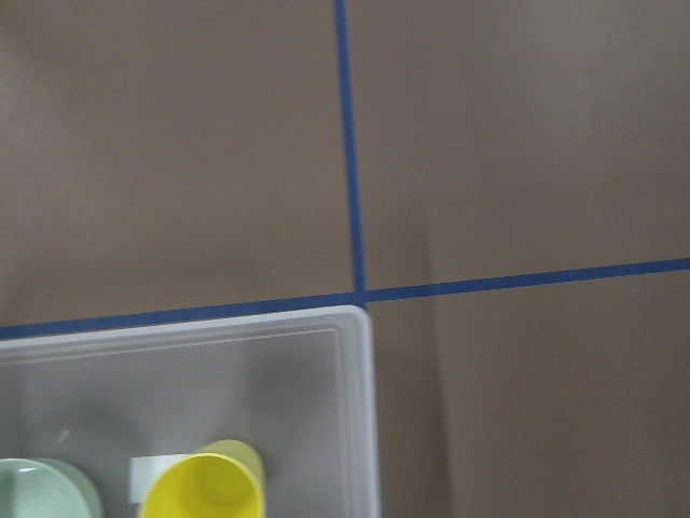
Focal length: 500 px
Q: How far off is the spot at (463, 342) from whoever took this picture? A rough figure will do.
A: 0.43 m
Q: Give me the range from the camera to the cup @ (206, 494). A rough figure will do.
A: 0.37 m
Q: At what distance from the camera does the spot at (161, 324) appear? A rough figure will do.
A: 0.40 m
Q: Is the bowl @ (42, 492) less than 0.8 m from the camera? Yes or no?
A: yes
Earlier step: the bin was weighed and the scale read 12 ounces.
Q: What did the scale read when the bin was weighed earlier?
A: The scale read 12 ounces.
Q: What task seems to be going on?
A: Dishes seem to be getting moved into or out of a bin.
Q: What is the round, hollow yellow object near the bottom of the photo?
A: A cup
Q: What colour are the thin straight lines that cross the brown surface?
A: Blue
